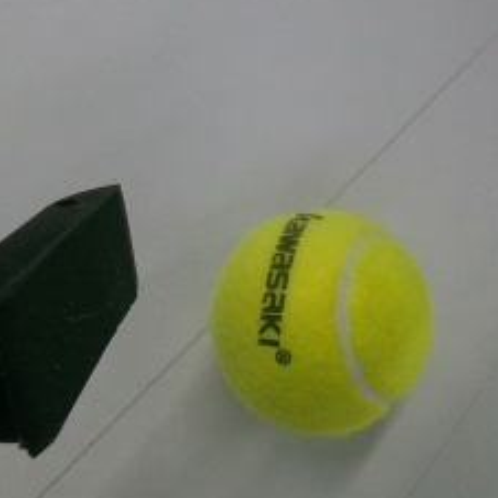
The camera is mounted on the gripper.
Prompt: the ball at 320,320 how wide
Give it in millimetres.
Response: 60 millimetres.

